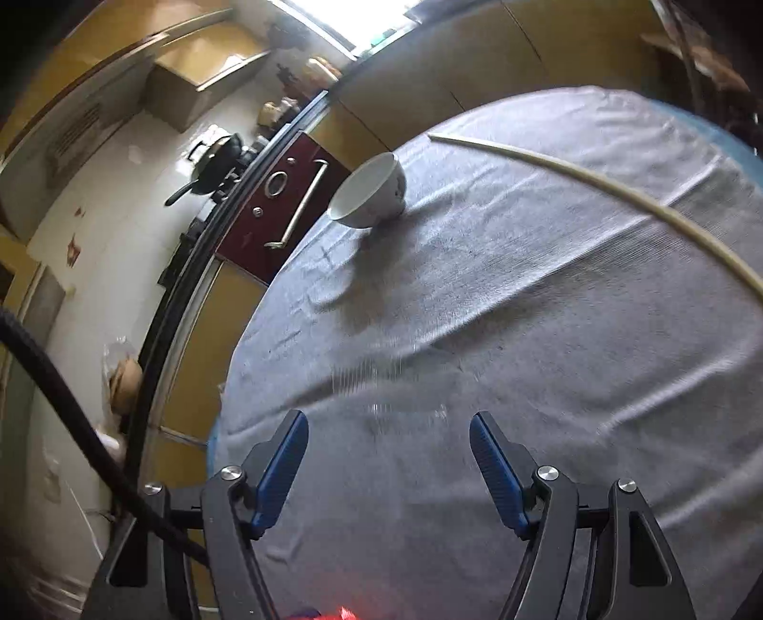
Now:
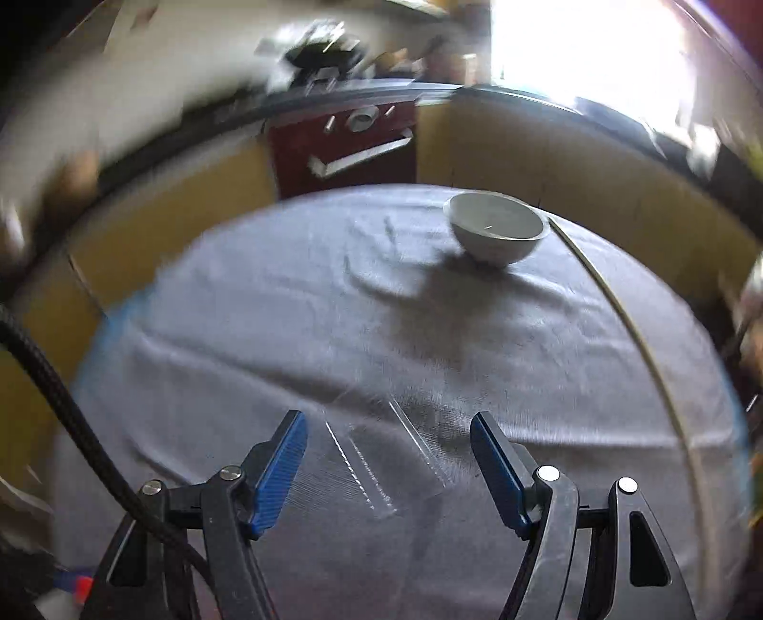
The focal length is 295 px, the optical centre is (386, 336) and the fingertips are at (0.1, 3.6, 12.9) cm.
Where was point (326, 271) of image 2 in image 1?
[300, 314]
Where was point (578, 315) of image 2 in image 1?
[470, 195]
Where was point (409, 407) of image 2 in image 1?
[365, 367]
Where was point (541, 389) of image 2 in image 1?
[452, 283]
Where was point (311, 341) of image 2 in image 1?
[304, 365]
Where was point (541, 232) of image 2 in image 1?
[392, 166]
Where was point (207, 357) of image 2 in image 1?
[261, 420]
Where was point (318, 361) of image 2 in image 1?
[311, 374]
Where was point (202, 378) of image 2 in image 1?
[264, 433]
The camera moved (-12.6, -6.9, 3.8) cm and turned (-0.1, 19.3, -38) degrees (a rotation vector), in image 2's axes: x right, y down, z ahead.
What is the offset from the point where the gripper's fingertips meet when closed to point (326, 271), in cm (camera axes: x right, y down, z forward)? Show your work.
Match in image 1: (300, 314)
Lens distortion: small
Corrected for the turn = (300, 314) rotated by (0.1, -19.3, 38) degrees = (224, 219)
Parallax in x = 224 - 326 = -102 px
Pixels from centre = 224 - 386 = -162 px
Depth = (focal length · move right - pixels from centre · move ahead) / parallax = (295 · (-12.6) - (-162) · 3.8) / (-102) = (-3717 - (-615.6)) / (-102) = -3101.4 / (-102) = 30.4 cm
Right of the camera ≈ -6.4 cm
Down from the camera ≈ -6.9 cm
Offset = (right, down, depth) - fingertips = (-6.4, -6.9, 30.4) - (0.1, 3.6, 12.9) = (-6.5, -10.5, 17.5) cm
If I closed now, would that point be between the fingertips? no
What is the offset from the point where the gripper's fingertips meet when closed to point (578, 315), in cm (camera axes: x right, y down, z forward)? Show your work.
Match in image 1: (470, 195)
Lens distortion: too large to triangulate
Depth by eye ≈ 25.2 cm
Right of the camera ≈ 19.4 cm
Down from the camera ≈ -2.1 cm
Offset = (right, down, depth) - fingertips = (19.4, -2.1, 25.2) - (0.1, 3.6, 12.9) = (19.3, -5.7, 12.3) cm
If I closed now, would that point be between the fingertips? no
